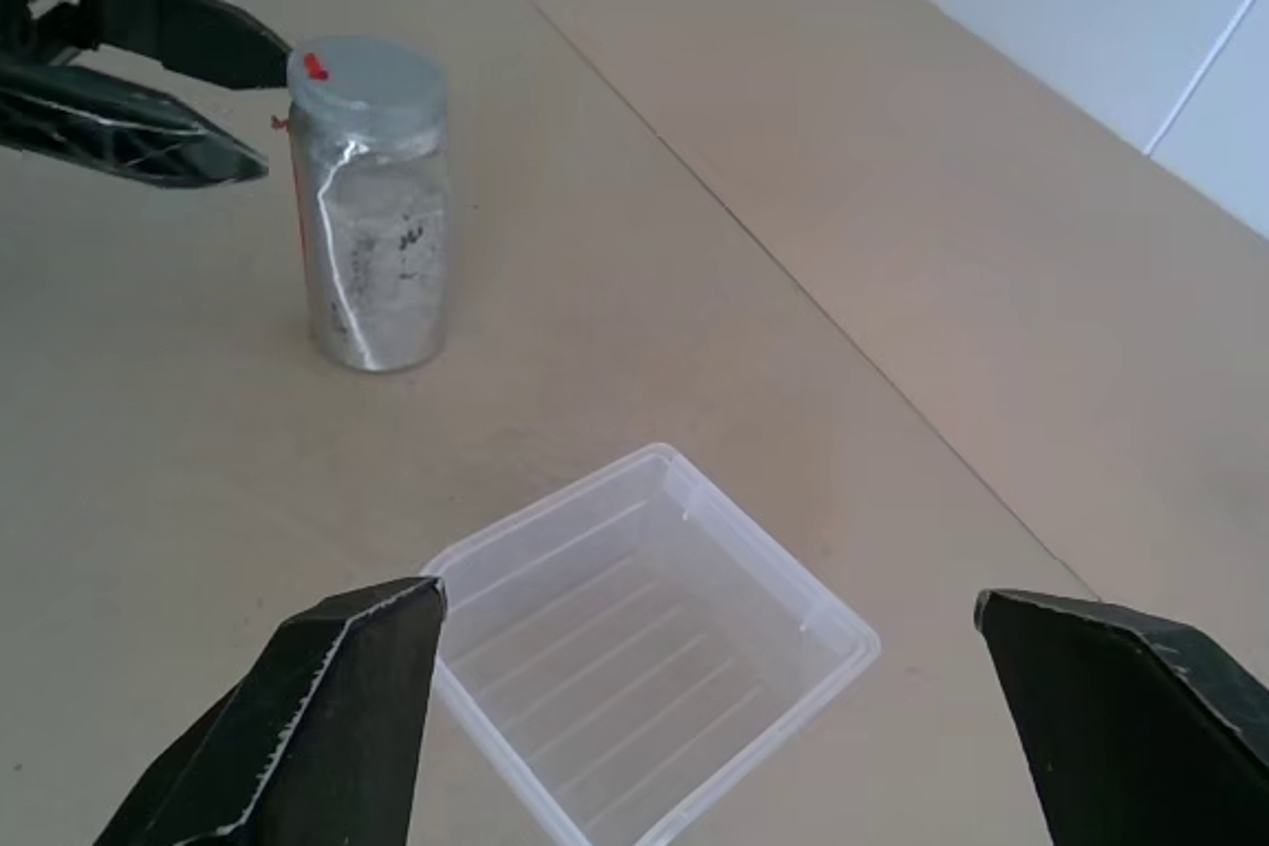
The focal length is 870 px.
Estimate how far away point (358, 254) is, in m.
0.299
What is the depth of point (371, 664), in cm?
7.9
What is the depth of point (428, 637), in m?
0.099
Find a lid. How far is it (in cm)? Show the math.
Pixel: (375, 89)
Endpoints: (289, 88), (443, 88)
Size in the image = 443 - 289 = 154 px
True size ≈ 4.8 cm
Depth = focal length × true size / size in the image = 870 × 4.8 / 154 = 27.1 cm
